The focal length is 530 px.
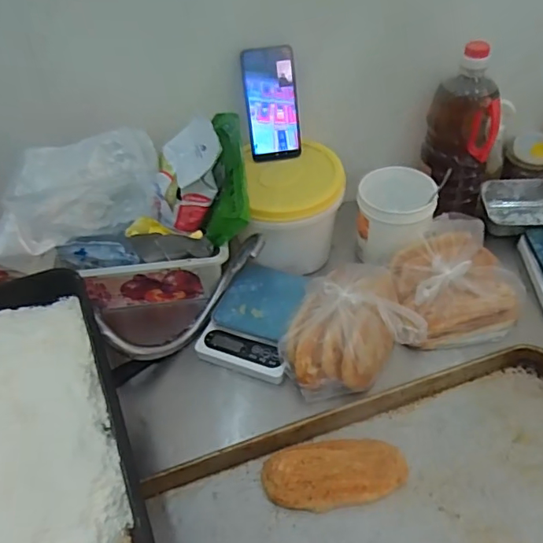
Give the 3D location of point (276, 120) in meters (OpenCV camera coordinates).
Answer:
(0.008, -0.228, 0.801)

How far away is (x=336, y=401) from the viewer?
2.391 feet

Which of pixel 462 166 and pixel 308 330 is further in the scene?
pixel 462 166

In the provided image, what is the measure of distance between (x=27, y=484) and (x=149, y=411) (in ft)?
0.726

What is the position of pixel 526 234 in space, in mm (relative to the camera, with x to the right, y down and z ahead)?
(413, -61, 863)

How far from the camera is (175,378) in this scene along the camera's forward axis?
0.739m

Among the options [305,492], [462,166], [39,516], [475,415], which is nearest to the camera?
[39,516]

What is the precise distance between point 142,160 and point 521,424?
60.8cm

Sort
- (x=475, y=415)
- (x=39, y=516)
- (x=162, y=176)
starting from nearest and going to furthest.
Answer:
(x=39, y=516) → (x=475, y=415) → (x=162, y=176)

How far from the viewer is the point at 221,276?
2.658 ft

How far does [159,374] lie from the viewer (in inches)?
29.43

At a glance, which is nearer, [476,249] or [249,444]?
[249,444]

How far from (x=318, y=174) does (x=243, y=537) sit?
494 mm

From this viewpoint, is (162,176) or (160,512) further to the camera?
(162,176)

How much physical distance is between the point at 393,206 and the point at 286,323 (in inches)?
11.43

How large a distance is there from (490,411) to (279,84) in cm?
53.7

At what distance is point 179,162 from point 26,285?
0.255 metres

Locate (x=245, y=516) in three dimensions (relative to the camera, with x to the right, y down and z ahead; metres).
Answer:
(-0.030, 0.276, 0.599)

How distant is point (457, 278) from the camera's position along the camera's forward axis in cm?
74.7

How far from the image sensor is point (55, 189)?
71.5 cm

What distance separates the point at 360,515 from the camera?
595 millimetres

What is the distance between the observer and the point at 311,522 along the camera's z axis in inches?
23.28

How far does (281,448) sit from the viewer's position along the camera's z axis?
652mm
